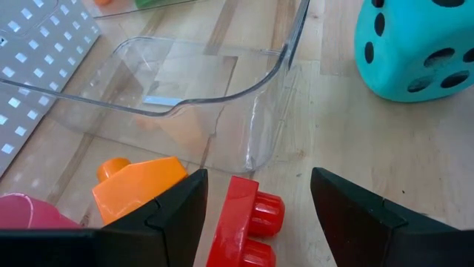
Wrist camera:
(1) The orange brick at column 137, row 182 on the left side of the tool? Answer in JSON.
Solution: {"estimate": true}
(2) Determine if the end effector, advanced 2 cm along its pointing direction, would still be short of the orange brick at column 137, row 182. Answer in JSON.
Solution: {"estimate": true}
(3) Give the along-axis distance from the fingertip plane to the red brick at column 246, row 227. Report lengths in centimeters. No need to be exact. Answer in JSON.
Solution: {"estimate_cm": 2}
